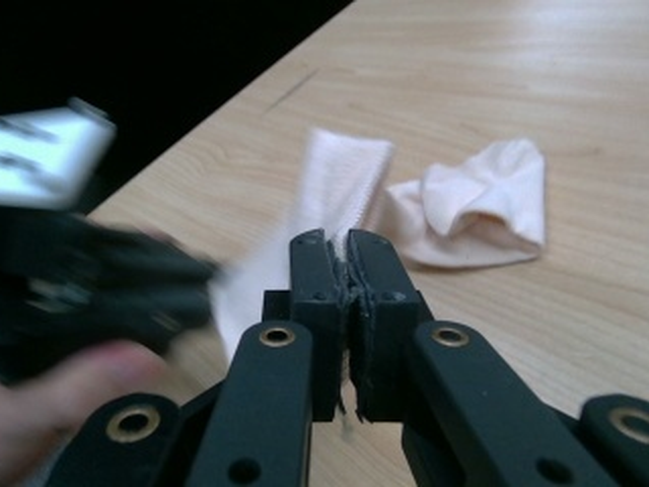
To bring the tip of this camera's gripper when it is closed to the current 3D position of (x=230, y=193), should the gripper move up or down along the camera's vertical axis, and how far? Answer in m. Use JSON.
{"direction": "up", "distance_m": 0.051}

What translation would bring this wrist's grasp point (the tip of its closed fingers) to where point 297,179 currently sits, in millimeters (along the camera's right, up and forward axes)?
(-26, 60, 258)

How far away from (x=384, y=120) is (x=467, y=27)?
160mm

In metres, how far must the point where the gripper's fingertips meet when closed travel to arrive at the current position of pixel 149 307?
0.093

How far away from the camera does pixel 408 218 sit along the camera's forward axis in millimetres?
300

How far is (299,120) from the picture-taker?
43.6 centimetres

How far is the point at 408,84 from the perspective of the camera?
419 mm

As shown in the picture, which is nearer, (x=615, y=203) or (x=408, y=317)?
(x=408, y=317)

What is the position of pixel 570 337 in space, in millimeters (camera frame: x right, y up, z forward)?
(119, -46, 220)

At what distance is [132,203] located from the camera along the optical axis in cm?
42.9

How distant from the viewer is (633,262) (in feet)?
0.774

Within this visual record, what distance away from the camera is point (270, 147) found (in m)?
0.419

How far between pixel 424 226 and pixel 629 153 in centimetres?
13.4

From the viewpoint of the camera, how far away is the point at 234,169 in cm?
41.2

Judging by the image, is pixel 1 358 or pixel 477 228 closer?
pixel 1 358

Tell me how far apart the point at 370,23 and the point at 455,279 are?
39.9cm

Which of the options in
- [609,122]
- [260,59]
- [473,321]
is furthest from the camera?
[260,59]

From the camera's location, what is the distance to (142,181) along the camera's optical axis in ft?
1.479

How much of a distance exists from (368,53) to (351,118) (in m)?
0.122

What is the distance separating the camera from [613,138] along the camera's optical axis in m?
0.297

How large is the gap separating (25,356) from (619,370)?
244 mm

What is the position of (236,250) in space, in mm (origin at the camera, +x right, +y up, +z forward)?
(-68, -5, 335)

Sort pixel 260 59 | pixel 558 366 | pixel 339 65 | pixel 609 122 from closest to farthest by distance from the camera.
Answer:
pixel 558 366 < pixel 609 122 < pixel 339 65 < pixel 260 59

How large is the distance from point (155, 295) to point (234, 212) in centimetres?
20.0

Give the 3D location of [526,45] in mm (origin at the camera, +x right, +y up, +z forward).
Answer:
(180, 177, 401)

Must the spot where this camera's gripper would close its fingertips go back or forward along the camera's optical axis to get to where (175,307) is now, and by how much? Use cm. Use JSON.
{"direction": "forward", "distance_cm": 6.1}

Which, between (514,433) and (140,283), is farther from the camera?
(140,283)
